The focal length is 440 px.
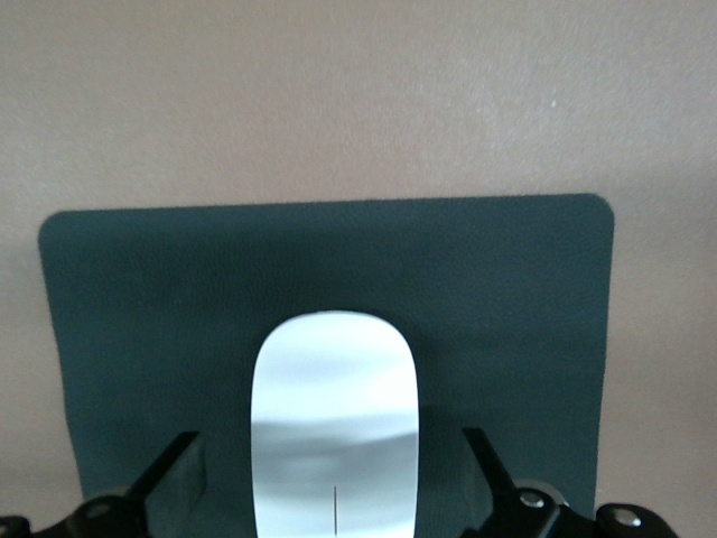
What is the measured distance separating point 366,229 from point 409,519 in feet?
0.36

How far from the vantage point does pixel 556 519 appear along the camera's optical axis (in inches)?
3.85

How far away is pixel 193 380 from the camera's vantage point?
0.16 metres

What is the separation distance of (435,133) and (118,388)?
149mm

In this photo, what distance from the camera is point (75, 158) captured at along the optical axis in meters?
0.15

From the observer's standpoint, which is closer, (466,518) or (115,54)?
(115,54)

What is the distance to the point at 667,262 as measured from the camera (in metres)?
0.16

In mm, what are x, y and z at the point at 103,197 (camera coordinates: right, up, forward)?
(-90, 26, 149)

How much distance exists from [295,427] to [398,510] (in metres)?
0.05

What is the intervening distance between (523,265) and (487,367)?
0.134 feet

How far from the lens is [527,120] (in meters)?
0.15

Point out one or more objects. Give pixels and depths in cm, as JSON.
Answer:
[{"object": "mouse", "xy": [334, 414], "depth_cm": 15.5}]

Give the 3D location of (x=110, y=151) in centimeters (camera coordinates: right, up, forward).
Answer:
(-8.6, 4.1, 14.6)

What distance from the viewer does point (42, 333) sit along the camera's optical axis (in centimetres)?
15.8

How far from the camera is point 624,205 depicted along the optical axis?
0.508 feet

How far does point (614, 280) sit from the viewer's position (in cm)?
16.0

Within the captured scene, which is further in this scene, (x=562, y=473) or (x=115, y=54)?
(x=562, y=473)
